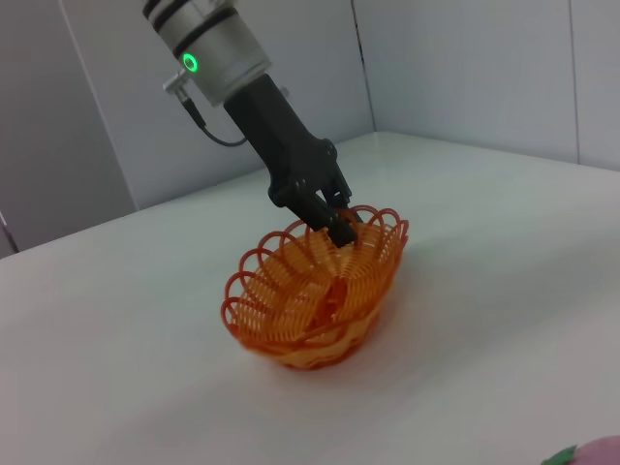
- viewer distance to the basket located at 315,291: 40.5cm.
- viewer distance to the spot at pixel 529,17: 59.4cm.
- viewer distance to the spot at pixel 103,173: 84.7cm.
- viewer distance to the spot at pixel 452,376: 32.6cm.
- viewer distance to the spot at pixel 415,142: 80.6cm.
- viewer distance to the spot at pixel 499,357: 33.2cm.
